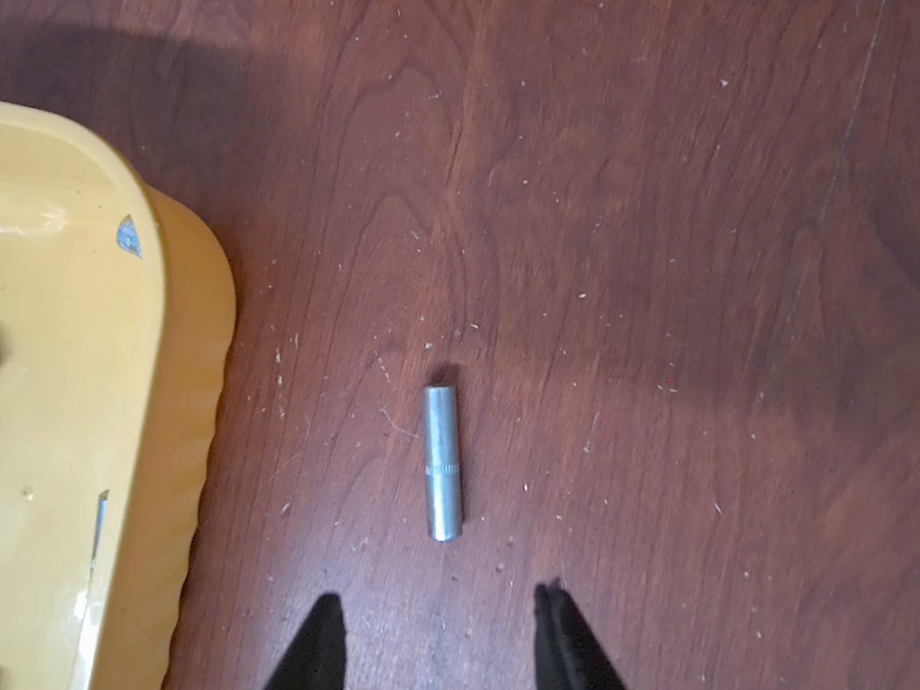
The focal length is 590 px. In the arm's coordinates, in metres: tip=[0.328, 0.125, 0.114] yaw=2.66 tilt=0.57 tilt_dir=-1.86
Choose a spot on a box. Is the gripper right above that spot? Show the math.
Box: at (182, 369)
Spot straight below the gripper: (496, 491)
Offset right in the image ≈ -0.088 m
Offset up in the image ≈ 0.037 m
Image right, in the arm's axes = (cos(yaw), sin(yaw)) = (cos(2.66), sin(2.66)) = (-0.886, 0.463)
Image up, in the arm's axes = (-sin(yaw), cos(yaw)) = (-0.463, -0.886)
Move = offset right × image right + offset up × image up = -0.088 × (-0.886, 0.463) + 0.037 × (-0.463, -0.886) = (0.061, -0.074) m
Target = tip + move = (0.328, 0.125) + (0.061, -0.074) = (0.389, 0.051) m
Distance to move = √(0.061² + (-0.074)²) = 0.096 m
Lined up (within 0.02 m)? 0.096 ≥ 0.02, so no
